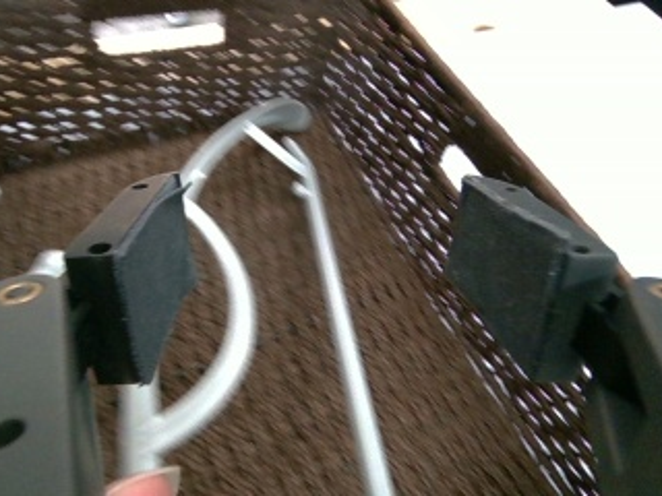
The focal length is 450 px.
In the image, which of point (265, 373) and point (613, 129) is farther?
point (613, 129)

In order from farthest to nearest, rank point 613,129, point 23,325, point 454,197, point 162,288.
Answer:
1. point 613,129
2. point 454,197
3. point 162,288
4. point 23,325

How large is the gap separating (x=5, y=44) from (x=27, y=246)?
11.4 centimetres

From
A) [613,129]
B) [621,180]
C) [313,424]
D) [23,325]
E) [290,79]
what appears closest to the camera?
[23,325]

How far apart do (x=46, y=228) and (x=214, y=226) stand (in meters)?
0.103

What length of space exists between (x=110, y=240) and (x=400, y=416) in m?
0.222

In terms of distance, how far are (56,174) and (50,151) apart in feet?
0.064

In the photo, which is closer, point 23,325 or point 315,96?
point 23,325

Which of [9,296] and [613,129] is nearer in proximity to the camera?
[9,296]

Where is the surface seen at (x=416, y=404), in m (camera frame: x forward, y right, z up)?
(0.267, 0.050, -0.091)

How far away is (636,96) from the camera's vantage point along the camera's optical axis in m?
0.515

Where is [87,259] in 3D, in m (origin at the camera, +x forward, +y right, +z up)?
(0.072, -0.041, -0.002)

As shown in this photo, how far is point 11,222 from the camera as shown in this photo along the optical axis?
261mm

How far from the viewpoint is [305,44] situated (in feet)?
1.095

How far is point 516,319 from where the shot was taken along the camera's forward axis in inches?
3.74

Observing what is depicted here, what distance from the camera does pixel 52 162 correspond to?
291 millimetres

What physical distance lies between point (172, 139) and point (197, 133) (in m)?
0.020

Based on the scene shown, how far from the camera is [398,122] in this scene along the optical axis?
0.990 feet

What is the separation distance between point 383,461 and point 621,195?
0.329 m

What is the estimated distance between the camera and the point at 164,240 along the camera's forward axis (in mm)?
95

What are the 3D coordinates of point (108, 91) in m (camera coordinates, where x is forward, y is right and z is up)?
(0.285, -0.147, 0.103)

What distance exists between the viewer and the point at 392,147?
1.030 ft

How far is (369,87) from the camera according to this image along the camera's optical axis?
0.317 metres
